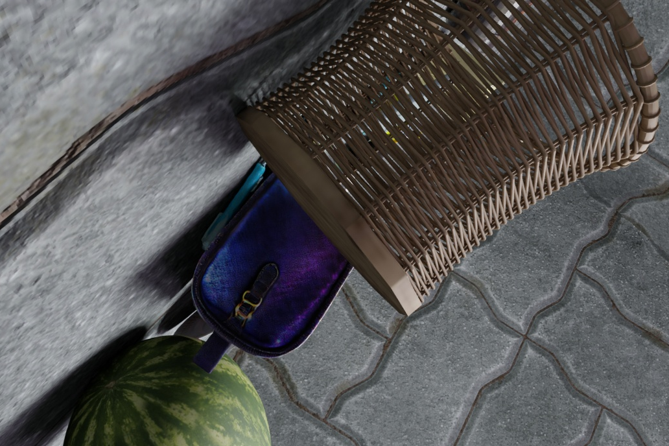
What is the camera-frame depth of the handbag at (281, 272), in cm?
64.4
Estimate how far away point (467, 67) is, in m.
0.85
